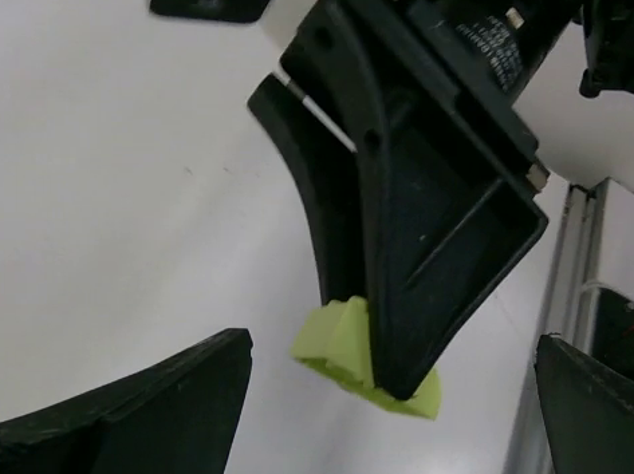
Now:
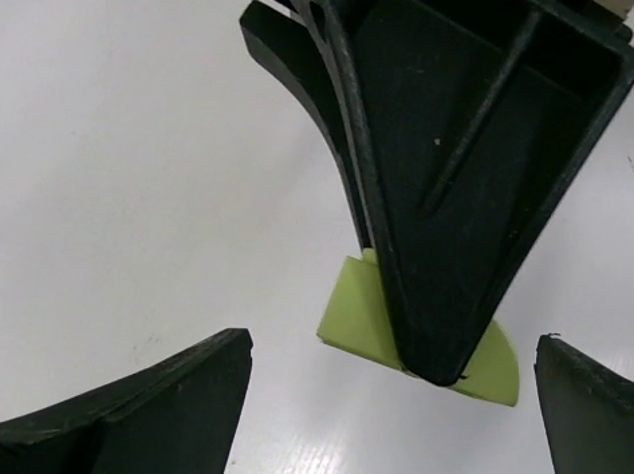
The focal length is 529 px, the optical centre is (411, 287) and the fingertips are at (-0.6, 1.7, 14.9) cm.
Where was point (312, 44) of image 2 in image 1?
[339, 144]
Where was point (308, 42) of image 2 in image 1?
[324, 133]
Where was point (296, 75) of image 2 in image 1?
[300, 149]
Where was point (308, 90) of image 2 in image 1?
[308, 165]
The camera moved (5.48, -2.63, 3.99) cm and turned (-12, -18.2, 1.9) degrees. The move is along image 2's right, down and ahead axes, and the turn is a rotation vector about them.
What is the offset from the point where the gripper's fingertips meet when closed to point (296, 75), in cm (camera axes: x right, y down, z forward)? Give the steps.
In image 1: (300, 149)
Lens distortion: small
Corrected for the turn = (300, 149) rotated by (12, 18.2, -1.9) degrees = (462, 26)
Disparity in x = 462 - 296 = 166 px
Pixels from centre = 462 - 411 = 51 px
Depth = (focal length * move right - pixels from centre * move ahead) / disparity = (529 * 5.48 - 51 * 3.99) / 166 = (2898.92 - 203.49) / 166 = 2695.43 / 166 = 16.2 cm
Right of the camera = (x - centre x) * depth / focal length = (296 - 411) * 16.2 / 529 = -3.5 cm
Down from the camera = (y - centre y) * depth / focal length = (75 - 287) * 16.2 / 529 = -6.5 cm
Offset = (right, down, depth) - fingertips = (-3.5, -6.5, 16.2) - (-0.6, 1.7, 14.9) = (-2.9, -8.2, 1.3) cm
Between the fingers? no
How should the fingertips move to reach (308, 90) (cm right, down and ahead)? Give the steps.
In image 1: (308, 165)
Lens distortion: small
Corrected for the turn = (308, 165) rotated by (12, 18.2, -1.9) degrees = (471, 43)
Disparity in x = 471 - 308 = 163 px
Pixels from centre = 471 - 411 = 60 px
Depth = (focal length * move right - pixels from centre * move ahead) / disparity = (529 * 5.48 - 60 * 3.99) / 163 = (2898.92 - 239.4) / 163 = 2659.52 / 163 = 16.3 cm
Right of the camera = (x - centre x) * depth / focal length = (308 - 411) * 16.3 / 529 = -3.2 cm
Down from the camera = (y - centre y) * depth / focal length = (90 - 287) * 16.3 / 529 = -6.1 cm
Offset = (right, down, depth) - fingertips = (-3.2, -6.1, 16.3) - (-0.6, 1.7, 14.9) = (-2.6, -7.8, 1.4) cm
Between the fingers? no
